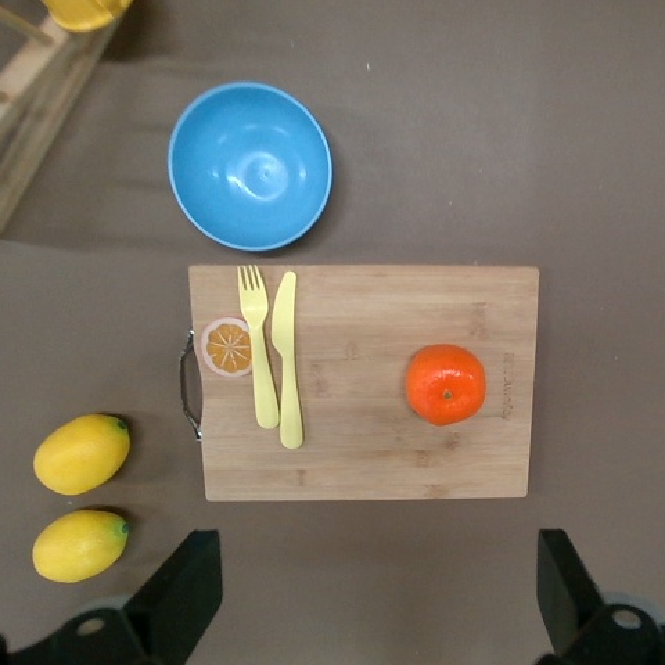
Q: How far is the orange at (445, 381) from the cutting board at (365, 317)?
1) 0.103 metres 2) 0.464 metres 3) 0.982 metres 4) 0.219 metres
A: 1) 0.103 metres
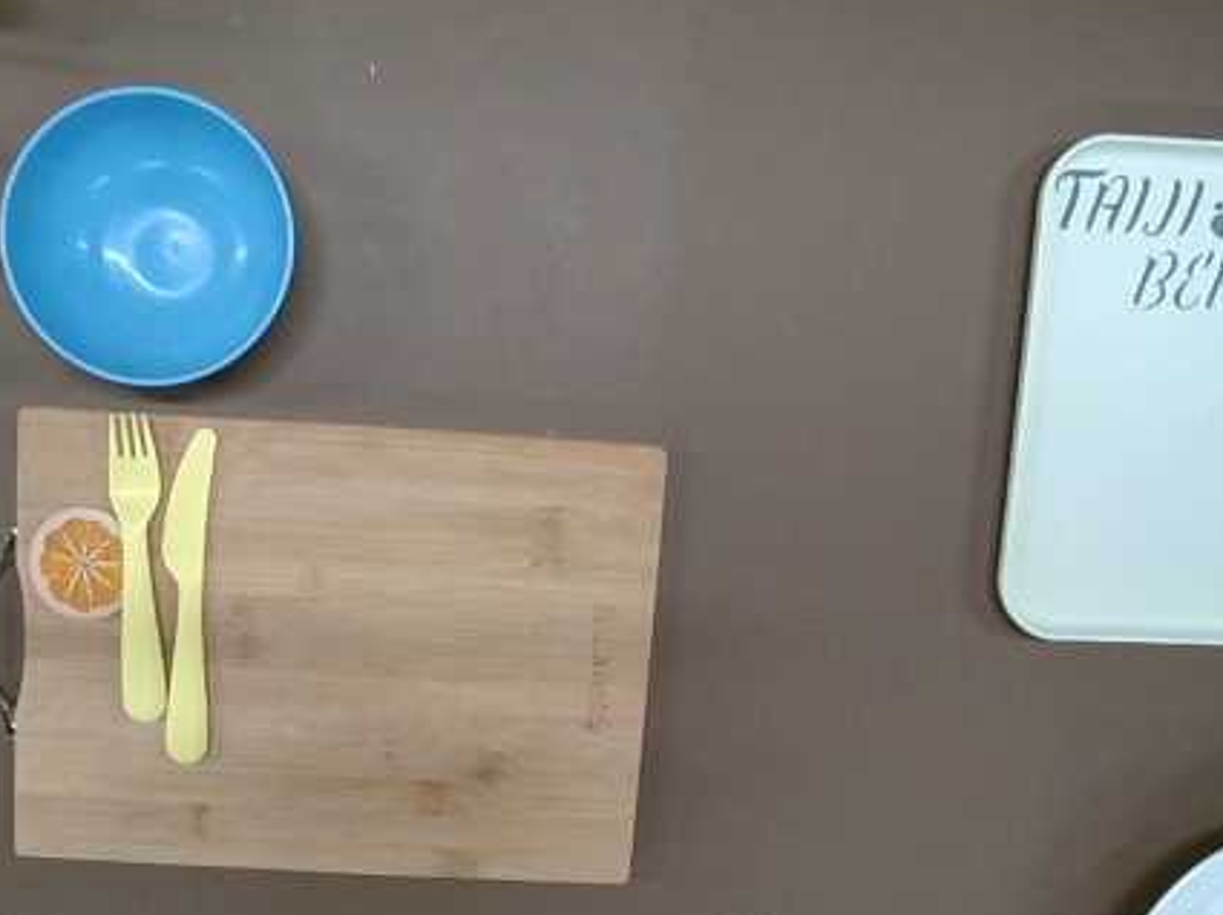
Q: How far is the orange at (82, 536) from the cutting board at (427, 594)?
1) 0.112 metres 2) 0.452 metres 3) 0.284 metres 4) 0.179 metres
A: 4) 0.179 metres
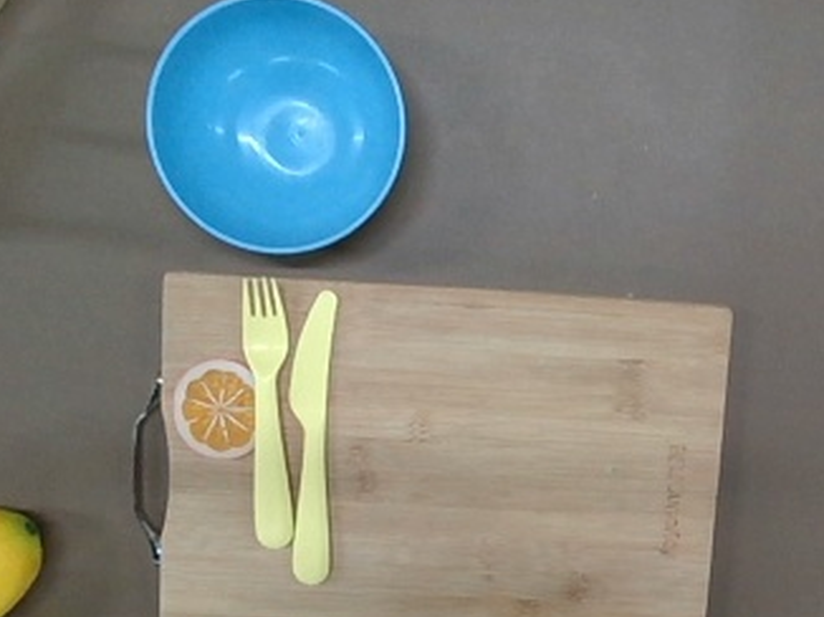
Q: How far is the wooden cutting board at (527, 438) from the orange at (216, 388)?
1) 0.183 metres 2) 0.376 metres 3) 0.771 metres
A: 1) 0.183 metres
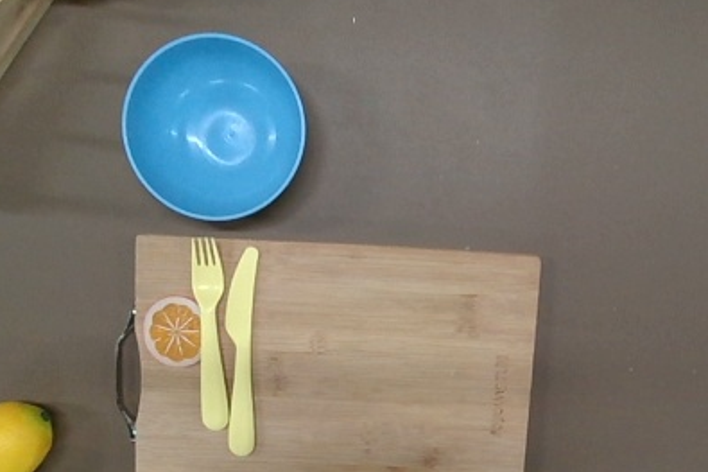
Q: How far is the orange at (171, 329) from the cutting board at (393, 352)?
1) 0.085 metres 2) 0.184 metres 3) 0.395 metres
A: 2) 0.184 metres
